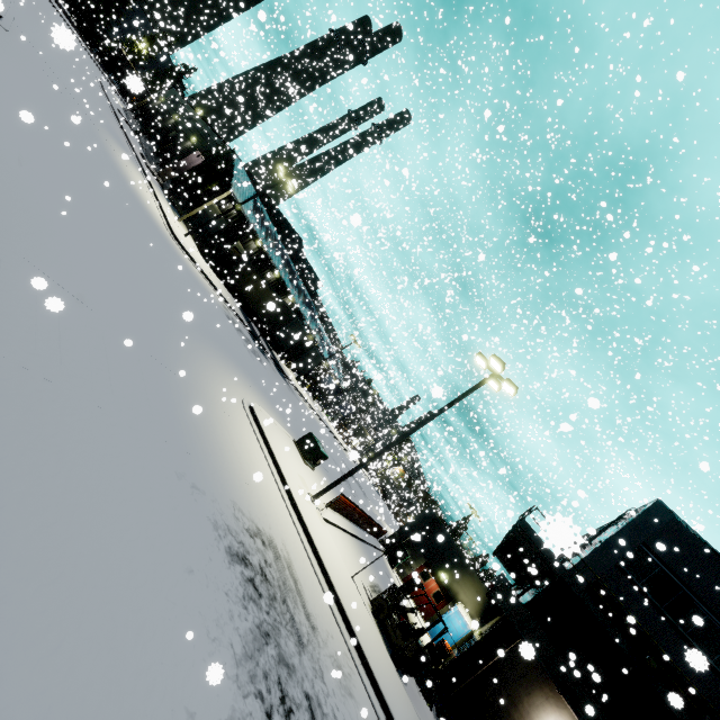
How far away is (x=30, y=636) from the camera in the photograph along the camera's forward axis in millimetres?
3203

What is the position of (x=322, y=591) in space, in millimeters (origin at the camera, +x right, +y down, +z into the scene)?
(-1125, 6904, 10750)

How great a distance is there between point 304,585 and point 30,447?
775cm

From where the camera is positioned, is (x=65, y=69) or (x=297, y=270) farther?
(x=297, y=270)

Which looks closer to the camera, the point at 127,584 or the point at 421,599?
the point at 127,584

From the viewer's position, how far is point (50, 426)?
4855 millimetres

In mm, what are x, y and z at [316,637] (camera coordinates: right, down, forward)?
(-1028, 6584, 8547)

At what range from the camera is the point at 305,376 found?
6519 cm

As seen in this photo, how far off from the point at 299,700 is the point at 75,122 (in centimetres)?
1145

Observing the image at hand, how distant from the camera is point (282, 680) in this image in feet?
20.7

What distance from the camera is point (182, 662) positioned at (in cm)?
457

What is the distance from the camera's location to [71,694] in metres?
3.24

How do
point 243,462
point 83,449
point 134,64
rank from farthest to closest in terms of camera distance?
point 134,64 → point 243,462 → point 83,449

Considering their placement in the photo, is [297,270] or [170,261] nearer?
[170,261]

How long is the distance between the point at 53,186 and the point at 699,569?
30.8m

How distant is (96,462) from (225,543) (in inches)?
125

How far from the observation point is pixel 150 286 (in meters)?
13.1

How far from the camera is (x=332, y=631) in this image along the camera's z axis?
9633mm

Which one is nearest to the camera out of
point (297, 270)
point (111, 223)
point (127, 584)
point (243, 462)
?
point (127, 584)

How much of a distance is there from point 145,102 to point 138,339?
200ft

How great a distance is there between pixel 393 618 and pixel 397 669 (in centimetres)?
190

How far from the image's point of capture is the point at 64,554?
3.96 meters

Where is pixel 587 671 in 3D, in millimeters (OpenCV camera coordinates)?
(10698, 14608, 16906)
